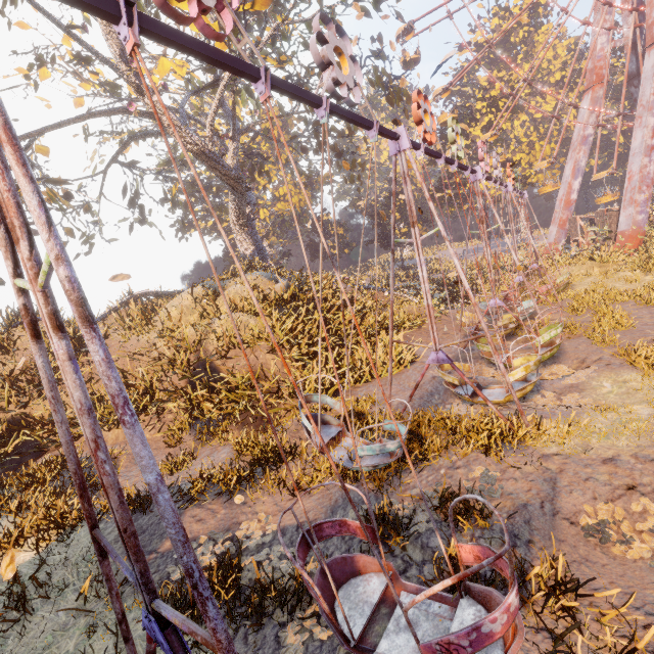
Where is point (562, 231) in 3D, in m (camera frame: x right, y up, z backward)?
(23.73, 9.62, -32.94)

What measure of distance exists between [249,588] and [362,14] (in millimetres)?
17808

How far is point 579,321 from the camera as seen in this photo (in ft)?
40.5

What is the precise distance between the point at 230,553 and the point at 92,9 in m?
6.70

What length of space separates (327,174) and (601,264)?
1327 inches

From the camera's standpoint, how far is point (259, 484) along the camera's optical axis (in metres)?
6.72

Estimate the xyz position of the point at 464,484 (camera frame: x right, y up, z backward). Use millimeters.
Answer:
(2395, -2752, -5699)

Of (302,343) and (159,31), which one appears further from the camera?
(302,343)

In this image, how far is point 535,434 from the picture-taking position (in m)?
6.04

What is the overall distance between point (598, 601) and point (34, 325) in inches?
238

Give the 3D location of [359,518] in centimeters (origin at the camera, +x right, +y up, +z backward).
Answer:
(26, -157, -268)

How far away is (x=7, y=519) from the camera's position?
6719mm

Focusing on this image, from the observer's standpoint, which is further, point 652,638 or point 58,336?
point 652,638

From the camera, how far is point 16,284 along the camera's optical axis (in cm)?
225

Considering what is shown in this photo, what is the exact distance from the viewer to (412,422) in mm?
7492

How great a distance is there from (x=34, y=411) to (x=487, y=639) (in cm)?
1510

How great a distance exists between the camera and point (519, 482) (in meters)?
5.47

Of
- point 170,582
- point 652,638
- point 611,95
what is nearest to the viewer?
point 652,638

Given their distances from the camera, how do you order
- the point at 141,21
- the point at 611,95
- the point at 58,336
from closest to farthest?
the point at 58,336 → the point at 141,21 → the point at 611,95

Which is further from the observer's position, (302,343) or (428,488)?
(302,343)

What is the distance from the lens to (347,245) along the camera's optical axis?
176ft

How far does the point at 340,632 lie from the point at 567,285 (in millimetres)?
22858

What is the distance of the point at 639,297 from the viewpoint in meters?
14.0
